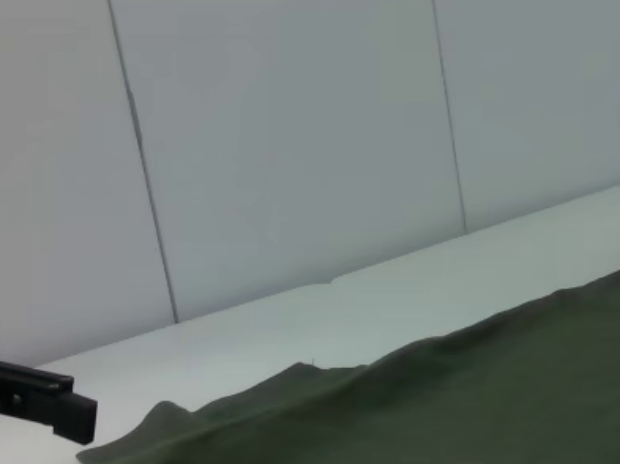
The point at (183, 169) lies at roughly 39.4 in from the camera.
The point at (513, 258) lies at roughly 38.9 in from the camera.
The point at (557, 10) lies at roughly 49.3 in from the camera.
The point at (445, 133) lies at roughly 46.2 in from the camera.
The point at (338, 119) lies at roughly 43.1 in from the camera.
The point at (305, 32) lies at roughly 42.1 in from the camera.
